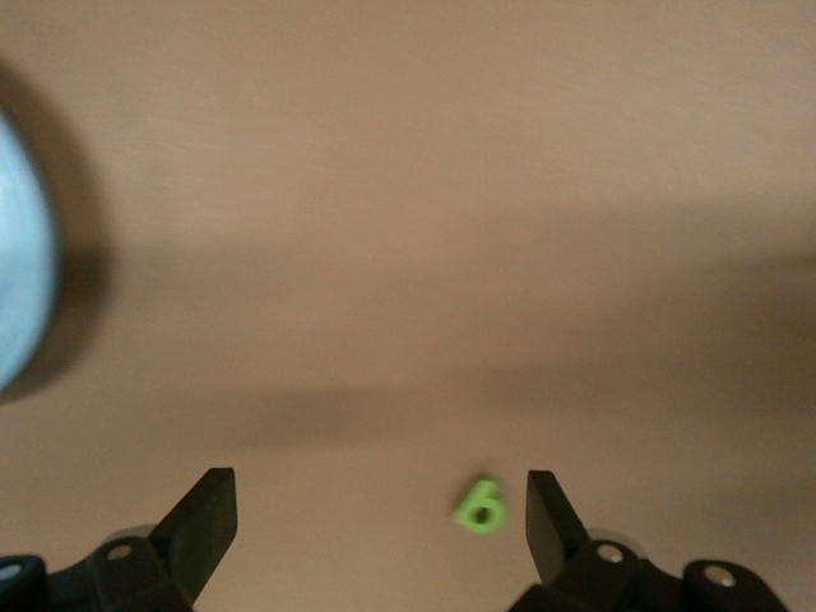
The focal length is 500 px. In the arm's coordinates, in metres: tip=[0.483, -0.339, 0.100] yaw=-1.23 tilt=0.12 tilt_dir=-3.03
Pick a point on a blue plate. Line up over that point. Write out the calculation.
Blue plate: at (27, 222)
Where the gripper would land: (398, 385)
Offset right in the picture ≈ -0.181 m
Offset up in the picture ≈ 0.091 m
Picture right, in the arm's axes = (cos(yaw), sin(yaw)) = (cos(-1.23), sin(-1.23)) = (0.334, -0.942)
Picture up, in the arm's axes = (-sin(yaw), cos(yaw)) = (0.942, 0.334)
Move = offset right × picture right + offset up × picture up = -0.181 × (0.334, -0.942) + 0.091 × (0.942, 0.334) = (0.025, 0.201) m
Target = tip + move = (0.483, -0.339) + (0.025, 0.201) = (0.508, -0.138) m
Length of the move = √(0.025² + 0.201²) = 0.203 m
Lined up to begin with (within 0.02 m)? 0.203 ≥ 0.02, so no
